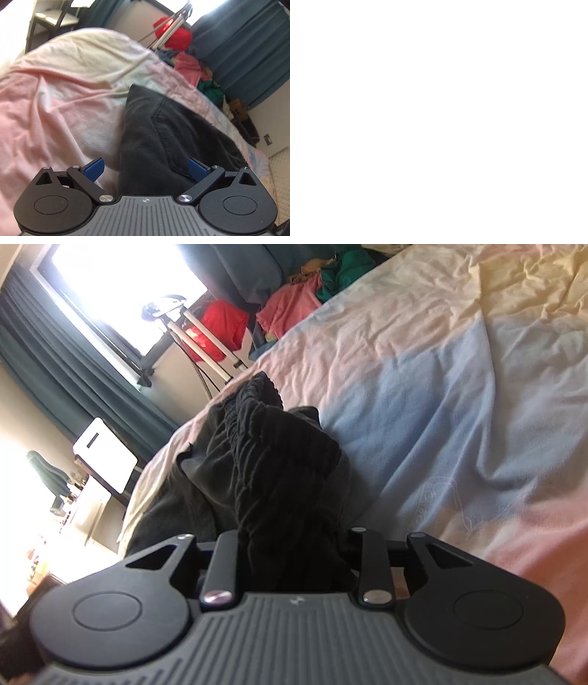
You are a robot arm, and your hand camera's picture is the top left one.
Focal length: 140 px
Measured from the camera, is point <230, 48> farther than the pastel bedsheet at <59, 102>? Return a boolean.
true
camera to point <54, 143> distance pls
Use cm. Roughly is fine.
around 13 cm
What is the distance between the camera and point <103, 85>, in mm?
around 244 mm
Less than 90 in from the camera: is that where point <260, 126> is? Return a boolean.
true
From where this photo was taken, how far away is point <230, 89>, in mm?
around 1512 mm
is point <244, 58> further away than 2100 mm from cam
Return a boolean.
false
